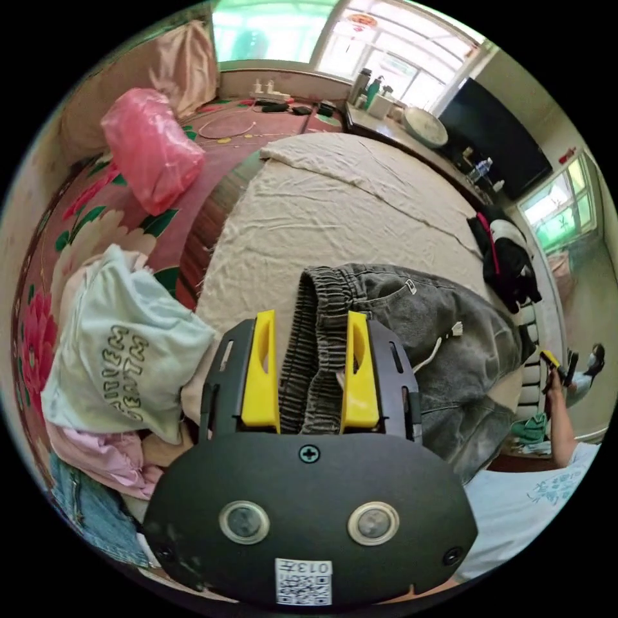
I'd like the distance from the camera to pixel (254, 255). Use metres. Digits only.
0.293
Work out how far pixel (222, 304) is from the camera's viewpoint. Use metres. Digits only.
0.260
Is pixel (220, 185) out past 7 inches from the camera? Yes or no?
Yes.
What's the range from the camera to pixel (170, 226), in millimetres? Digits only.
361
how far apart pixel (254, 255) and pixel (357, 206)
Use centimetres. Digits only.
28.1
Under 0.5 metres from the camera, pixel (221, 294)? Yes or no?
Yes.
